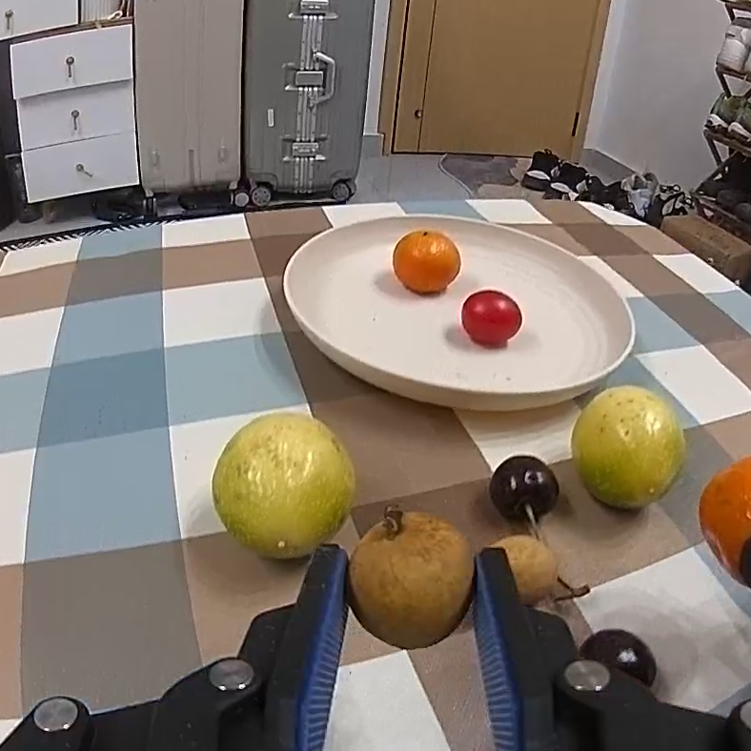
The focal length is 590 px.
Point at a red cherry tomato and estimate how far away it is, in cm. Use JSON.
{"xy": [492, 318], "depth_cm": 30.5}
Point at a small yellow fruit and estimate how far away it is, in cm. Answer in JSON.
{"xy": [534, 568], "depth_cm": 18.6}
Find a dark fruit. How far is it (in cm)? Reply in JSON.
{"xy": [619, 649], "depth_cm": 16.2}
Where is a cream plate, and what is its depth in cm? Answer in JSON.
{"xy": [396, 339], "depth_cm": 31.5}
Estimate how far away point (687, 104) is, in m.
1.81
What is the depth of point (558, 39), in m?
2.01
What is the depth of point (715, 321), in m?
0.39
